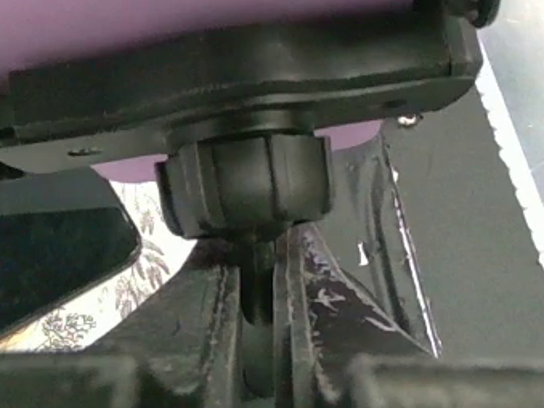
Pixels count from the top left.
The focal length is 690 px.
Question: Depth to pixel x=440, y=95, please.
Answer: That's 10.4 centimeters.

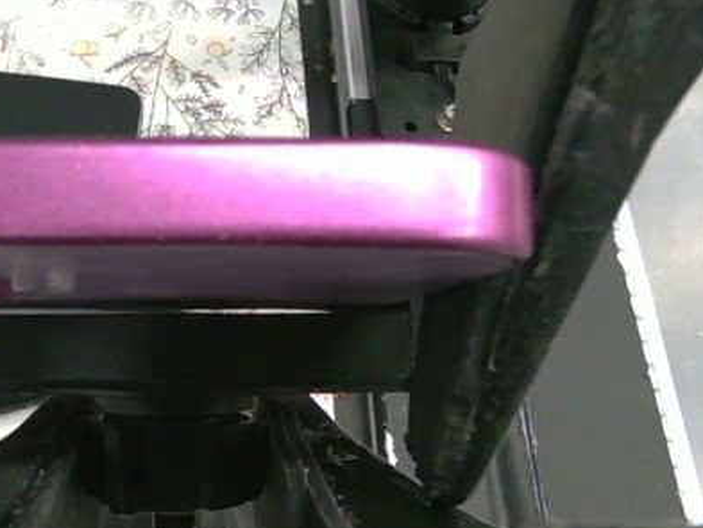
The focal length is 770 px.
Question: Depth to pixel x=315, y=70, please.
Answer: That's 40.3 centimeters.

